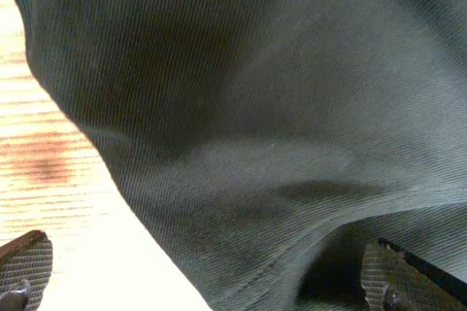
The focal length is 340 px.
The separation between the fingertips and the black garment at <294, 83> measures 2.2 in.
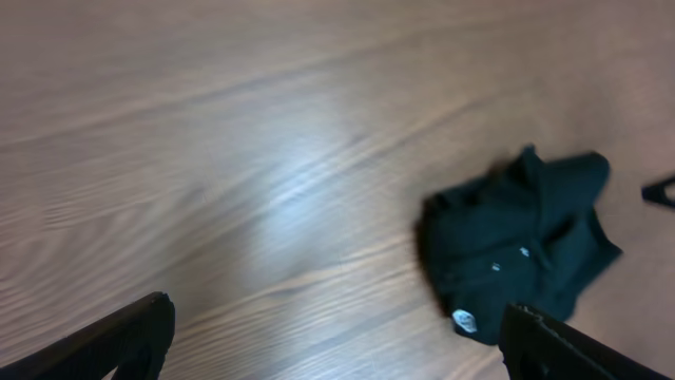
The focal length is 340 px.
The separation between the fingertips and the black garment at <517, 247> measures 12.2 in.
